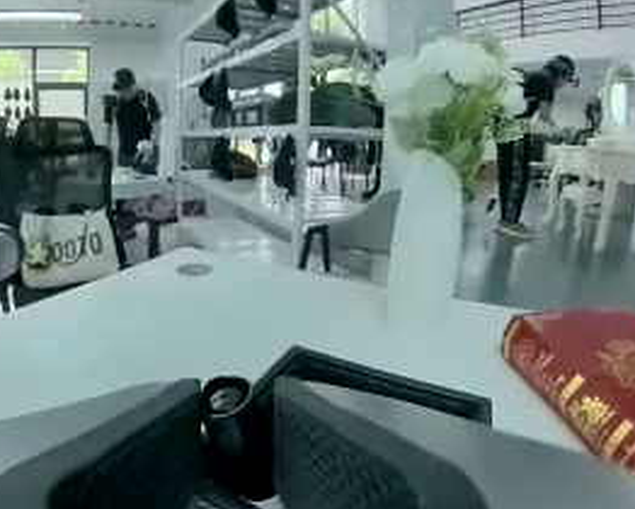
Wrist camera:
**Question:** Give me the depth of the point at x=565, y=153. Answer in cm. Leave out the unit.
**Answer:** 309

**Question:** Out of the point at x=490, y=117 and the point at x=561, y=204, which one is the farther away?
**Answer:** point at x=561, y=204

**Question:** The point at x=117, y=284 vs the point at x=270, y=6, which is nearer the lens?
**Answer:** point at x=117, y=284

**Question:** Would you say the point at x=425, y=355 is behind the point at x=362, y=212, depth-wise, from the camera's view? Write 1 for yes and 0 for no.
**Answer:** 0

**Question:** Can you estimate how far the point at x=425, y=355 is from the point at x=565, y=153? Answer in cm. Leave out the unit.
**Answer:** 359

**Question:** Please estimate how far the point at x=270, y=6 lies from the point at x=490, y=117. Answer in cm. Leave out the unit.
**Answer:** 158

